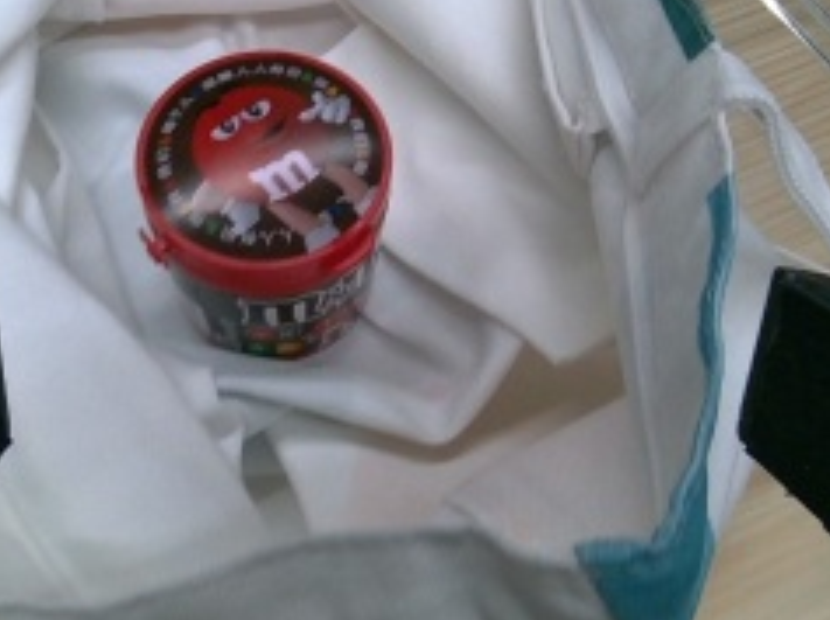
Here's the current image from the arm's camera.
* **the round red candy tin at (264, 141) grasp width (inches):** 2
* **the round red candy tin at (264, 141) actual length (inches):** 3
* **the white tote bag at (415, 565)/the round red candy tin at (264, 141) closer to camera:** white tote bag
